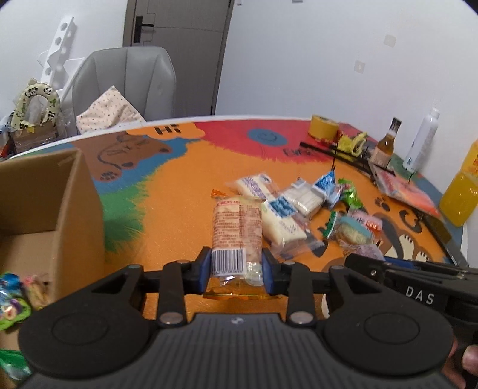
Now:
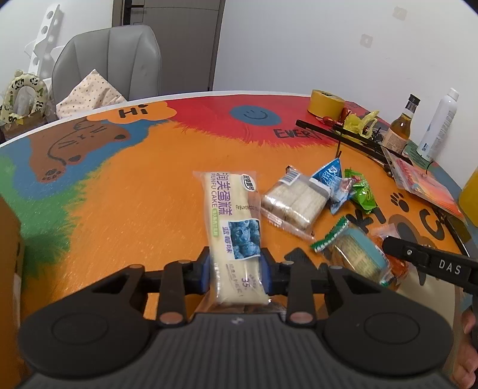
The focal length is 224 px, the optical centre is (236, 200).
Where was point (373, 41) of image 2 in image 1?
[366, 67]
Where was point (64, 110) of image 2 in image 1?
[85, 122]
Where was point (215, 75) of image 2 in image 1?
[218, 94]
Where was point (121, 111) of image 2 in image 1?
[157, 128]
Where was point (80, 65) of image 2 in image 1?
[100, 81]
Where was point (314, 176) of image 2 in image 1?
[315, 183]
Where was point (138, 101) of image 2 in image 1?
[169, 121]
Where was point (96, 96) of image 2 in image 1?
[114, 111]
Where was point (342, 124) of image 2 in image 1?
[336, 144]
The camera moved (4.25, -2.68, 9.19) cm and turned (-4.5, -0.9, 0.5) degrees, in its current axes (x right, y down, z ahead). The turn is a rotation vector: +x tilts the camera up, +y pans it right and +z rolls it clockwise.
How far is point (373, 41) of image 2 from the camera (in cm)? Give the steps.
Same point in image 1: (366, 67)
Lens distortion: too large to triangulate
Depth: about 55.7 cm
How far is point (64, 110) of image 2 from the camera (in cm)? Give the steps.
Same point in image 1: (85, 122)
Lens distortion: too large to triangulate
Depth: about 60.7 cm
